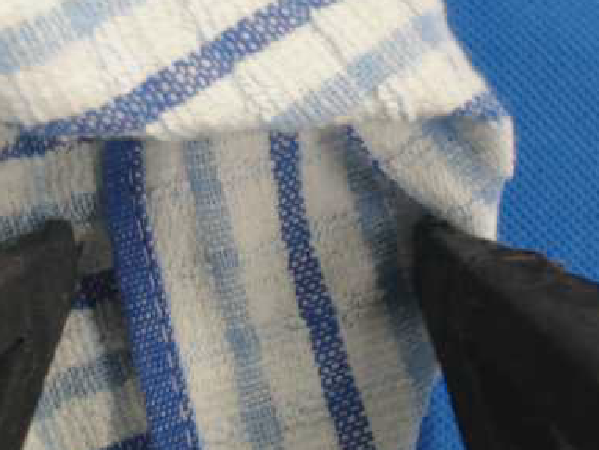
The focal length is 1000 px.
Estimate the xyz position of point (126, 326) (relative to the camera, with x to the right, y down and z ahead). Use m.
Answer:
(-0.029, 0.017, 0.168)

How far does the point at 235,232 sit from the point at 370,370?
0.032m

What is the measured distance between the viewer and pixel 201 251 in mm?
164

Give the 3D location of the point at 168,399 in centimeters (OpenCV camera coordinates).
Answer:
(-2.1, 2.8, 16.1)

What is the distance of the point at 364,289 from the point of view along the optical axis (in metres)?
0.168

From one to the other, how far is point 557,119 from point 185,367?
78 millimetres

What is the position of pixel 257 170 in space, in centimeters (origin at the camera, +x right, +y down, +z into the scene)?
(-0.7, -0.9, 16.6)

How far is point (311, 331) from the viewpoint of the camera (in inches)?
6.55

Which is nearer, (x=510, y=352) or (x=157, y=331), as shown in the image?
(x=510, y=352)

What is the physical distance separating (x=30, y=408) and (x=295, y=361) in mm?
44

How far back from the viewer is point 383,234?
0.168 m

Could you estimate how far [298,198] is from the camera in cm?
16.8

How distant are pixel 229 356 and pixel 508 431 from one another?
49mm

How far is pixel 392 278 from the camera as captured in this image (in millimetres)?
168

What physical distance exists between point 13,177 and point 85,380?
36 mm

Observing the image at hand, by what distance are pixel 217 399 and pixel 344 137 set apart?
48 millimetres

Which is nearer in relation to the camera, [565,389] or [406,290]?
[565,389]

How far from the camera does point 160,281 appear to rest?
0.162 meters

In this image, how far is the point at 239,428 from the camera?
16.2 cm

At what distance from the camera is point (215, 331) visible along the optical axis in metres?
0.163
